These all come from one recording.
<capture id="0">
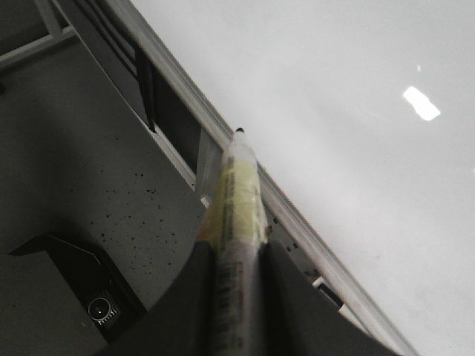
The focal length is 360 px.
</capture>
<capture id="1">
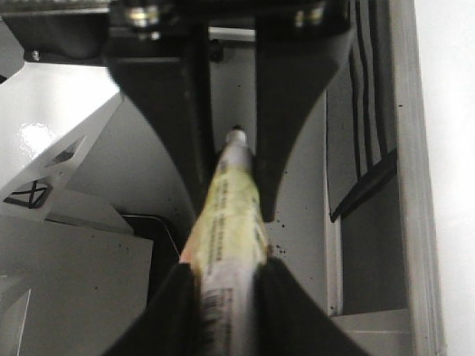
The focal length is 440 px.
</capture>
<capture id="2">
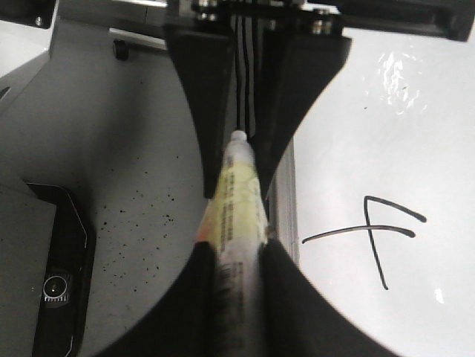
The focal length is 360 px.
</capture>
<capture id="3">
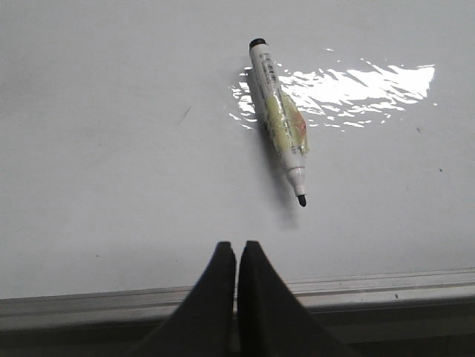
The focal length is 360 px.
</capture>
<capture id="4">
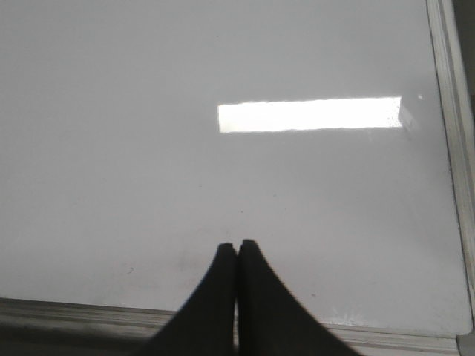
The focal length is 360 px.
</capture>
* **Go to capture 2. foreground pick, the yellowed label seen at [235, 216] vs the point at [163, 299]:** The point at [163, 299]
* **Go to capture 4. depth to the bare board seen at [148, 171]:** 289 mm
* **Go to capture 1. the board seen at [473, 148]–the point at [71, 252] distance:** 538 mm
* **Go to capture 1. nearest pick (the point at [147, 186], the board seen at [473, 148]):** The board seen at [473, 148]
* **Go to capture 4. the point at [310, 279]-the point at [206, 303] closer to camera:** The point at [206, 303]
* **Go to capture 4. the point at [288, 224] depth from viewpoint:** 260 mm
